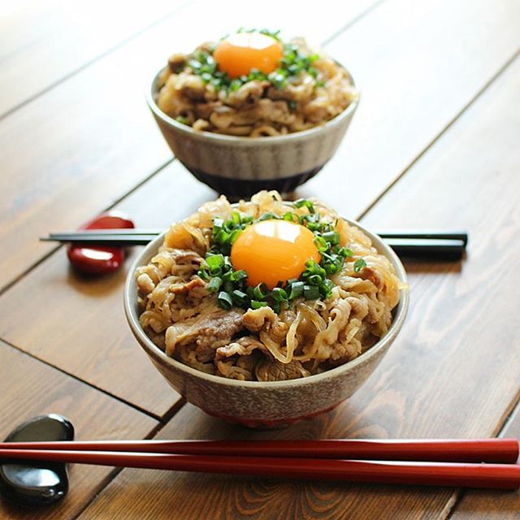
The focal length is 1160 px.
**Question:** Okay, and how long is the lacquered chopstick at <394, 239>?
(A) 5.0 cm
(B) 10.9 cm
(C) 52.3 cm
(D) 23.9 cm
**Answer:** (D) 23.9 cm

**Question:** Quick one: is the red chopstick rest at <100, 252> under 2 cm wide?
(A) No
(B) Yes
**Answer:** (A) No

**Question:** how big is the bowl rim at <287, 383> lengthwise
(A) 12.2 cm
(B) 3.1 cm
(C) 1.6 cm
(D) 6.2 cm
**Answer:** (A) 12.2 cm

